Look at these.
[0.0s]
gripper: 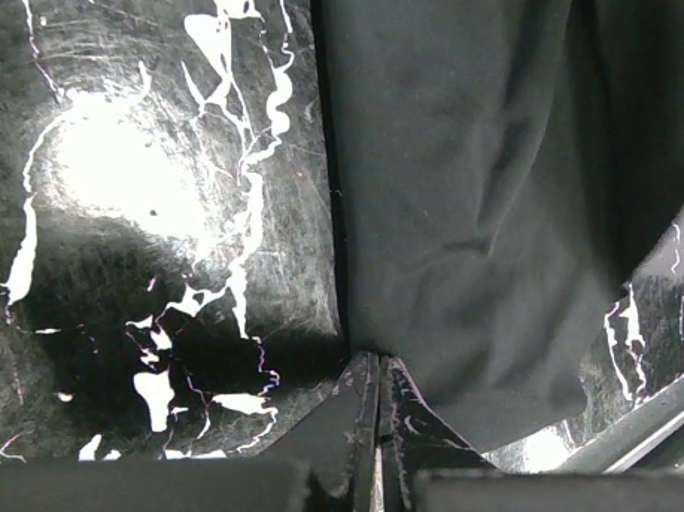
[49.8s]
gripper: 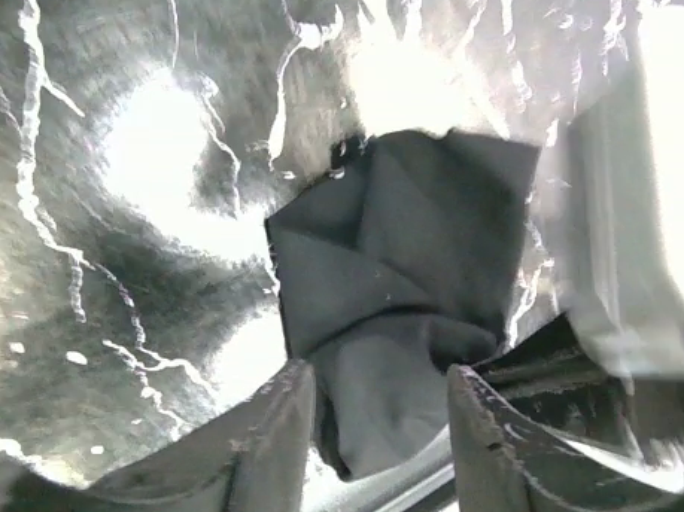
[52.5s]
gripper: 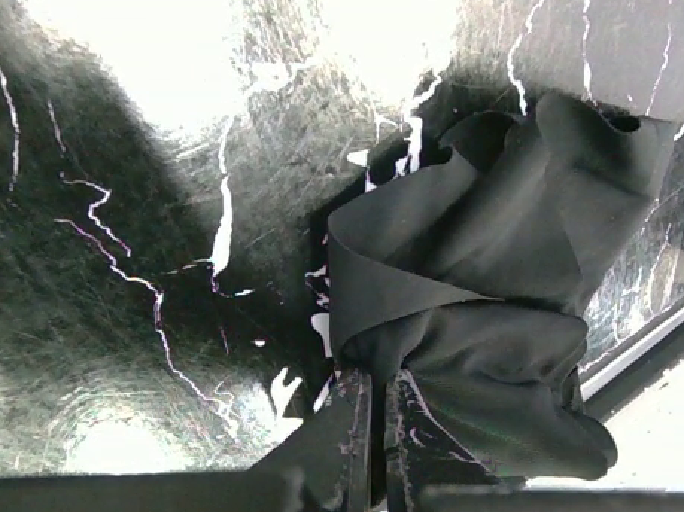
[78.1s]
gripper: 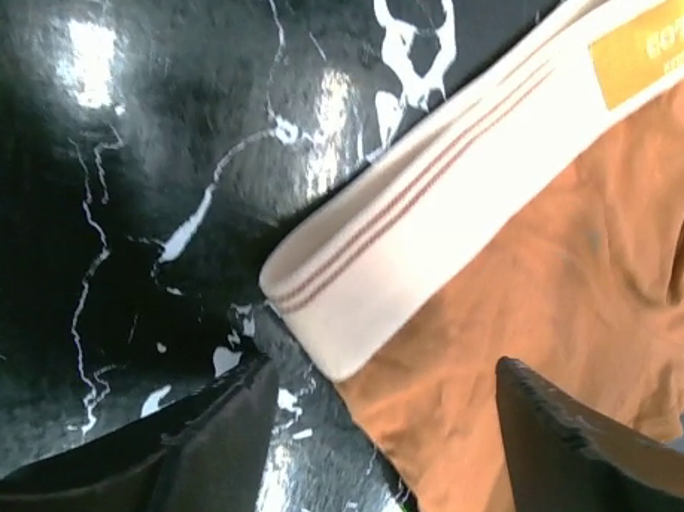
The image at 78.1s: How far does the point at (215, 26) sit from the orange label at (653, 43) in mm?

The actual distance between the orange label at (653, 43) and the point at (215, 26) is close to 123 mm.

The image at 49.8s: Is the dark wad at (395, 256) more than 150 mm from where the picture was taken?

Yes.

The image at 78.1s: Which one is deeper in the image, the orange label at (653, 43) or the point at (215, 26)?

For the point at (215, 26) versus the orange label at (653, 43), the deeper object is the orange label at (653, 43).

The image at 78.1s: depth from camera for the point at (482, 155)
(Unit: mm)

The camera is separated from the point at (482, 155) by 154 mm.

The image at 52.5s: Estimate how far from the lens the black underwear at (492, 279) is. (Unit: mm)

The black underwear at (492, 279) lies at roughly 150 mm from the camera.

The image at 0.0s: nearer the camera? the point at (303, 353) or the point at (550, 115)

Looking at the point at (303, 353) and the point at (550, 115), what sits nearer the lens is the point at (303, 353).

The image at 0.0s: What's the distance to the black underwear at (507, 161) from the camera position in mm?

The range from the camera to the black underwear at (507, 161) is 157 mm.

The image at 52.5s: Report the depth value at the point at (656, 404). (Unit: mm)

The distance between the lens and the point at (656, 404) is 261 mm.

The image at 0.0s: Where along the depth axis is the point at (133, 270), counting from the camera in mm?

The depth of the point at (133, 270) is 122 mm.

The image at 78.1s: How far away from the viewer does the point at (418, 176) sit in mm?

The distance between the lens and the point at (418, 176) is 148 mm.

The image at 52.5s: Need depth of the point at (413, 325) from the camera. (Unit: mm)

The distance from the camera to the point at (413, 325) is 138 mm.

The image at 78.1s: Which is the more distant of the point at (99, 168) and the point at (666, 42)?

Between the point at (666, 42) and the point at (99, 168), the one that lies farther from the camera is the point at (666, 42).

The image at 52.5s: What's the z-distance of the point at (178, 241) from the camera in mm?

The point at (178, 241) has a depth from the camera of 112 mm.

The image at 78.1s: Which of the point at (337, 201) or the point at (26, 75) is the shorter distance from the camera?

Between the point at (337, 201) and the point at (26, 75), the one more in the foreground is the point at (26, 75).

